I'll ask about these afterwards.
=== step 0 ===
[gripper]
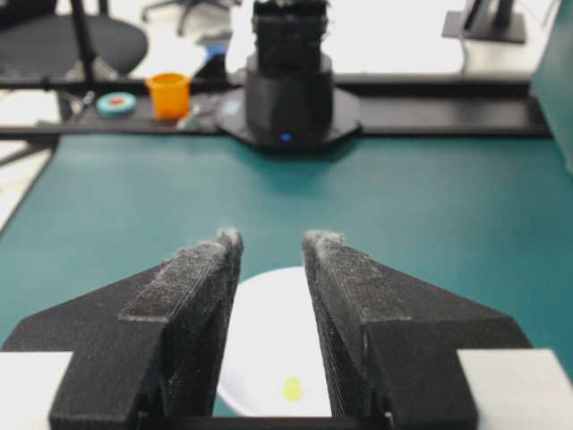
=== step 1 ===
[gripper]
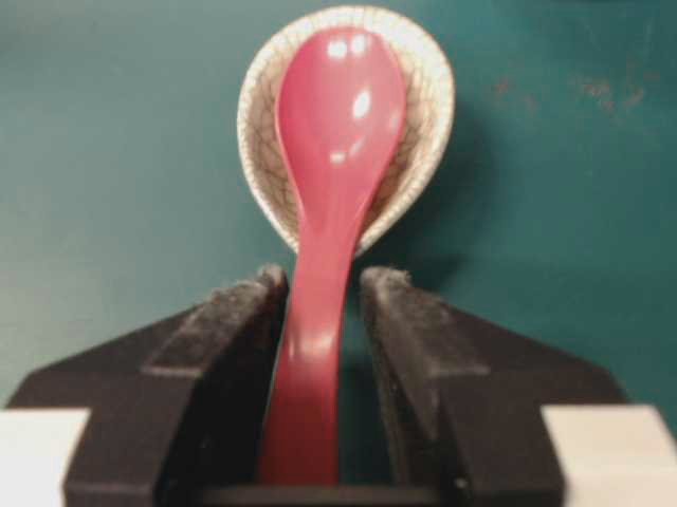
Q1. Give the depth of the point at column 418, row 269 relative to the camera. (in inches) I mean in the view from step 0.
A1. The camera depth at the point at column 418, row 269 is 23.2 inches.

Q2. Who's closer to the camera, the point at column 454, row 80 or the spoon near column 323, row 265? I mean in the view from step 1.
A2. The nearer to the camera, of the point at column 454, row 80 and the spoon near column 323, row 265, is the spoon near column 323, row 265.

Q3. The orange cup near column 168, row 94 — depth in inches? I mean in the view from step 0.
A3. From where the picture was taken, the orange cup near column 168, row 94 is about 32.8 inches away.

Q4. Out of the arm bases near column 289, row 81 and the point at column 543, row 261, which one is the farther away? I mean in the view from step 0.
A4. Between the arm bases near column 289, row 81 and the point at column 543, row 261, the greater distance from the camera belongs to the arm bases near column 289, row 81.

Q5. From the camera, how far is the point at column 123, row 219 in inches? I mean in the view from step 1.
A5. In camera coordinates, the point at column 123, row 219 has a depth of 8.6 inches.

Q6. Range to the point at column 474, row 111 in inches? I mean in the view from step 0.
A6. The picture puts the point at column 474, row 111 at a depth of 34.7 inches.

